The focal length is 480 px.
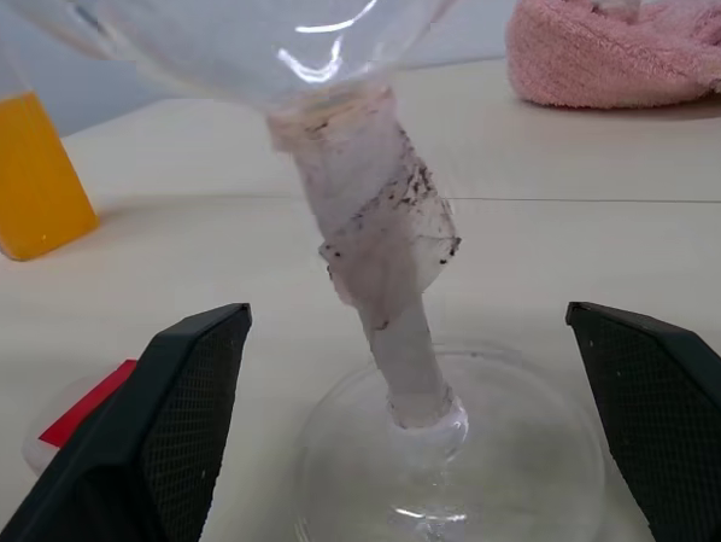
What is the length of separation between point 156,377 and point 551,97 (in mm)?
304

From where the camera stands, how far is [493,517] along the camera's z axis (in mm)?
92

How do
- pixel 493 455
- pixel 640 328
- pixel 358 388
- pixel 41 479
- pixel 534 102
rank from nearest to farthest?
pixel 41 479, pixel 640 328, pixel 493 455, pixel 358 388, pixel 534 102

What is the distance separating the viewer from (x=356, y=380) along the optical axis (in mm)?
130

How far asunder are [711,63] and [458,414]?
23.1cm

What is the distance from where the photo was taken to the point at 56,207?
27.8 centimetres

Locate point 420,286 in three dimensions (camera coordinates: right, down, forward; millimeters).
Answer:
(8, 2, 66)

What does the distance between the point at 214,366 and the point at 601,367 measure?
0.07 meters

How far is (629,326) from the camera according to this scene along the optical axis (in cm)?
8.0

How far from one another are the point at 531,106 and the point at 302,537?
12.30 inches

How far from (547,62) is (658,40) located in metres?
0.06

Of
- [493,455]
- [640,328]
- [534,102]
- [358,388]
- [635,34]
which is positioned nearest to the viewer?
[640,328]

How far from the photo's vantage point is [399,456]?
108mm

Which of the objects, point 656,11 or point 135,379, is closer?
point 135,379

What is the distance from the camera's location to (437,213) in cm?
6.0

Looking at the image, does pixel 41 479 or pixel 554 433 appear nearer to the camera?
pixel 41 479

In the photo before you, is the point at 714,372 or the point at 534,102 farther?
the point at 534,102

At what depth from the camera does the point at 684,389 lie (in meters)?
0.07

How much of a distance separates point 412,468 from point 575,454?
3.4cm

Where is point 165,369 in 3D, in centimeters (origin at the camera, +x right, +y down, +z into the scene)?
(-2.7, 1.4, 6.7)

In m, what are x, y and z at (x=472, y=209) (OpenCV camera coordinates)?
(0.050, -0.028, 0.213)

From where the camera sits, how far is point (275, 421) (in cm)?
12.3

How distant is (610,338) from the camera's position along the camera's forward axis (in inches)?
3.37
